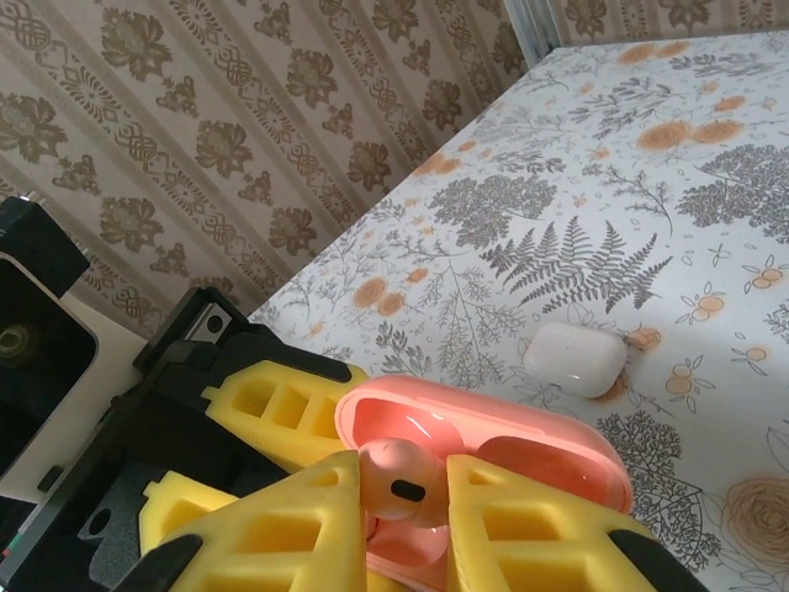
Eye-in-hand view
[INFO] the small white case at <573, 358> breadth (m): 0.06
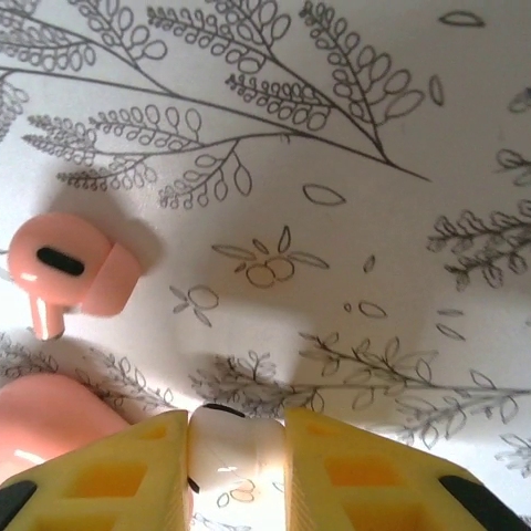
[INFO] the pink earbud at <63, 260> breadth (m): 0.02
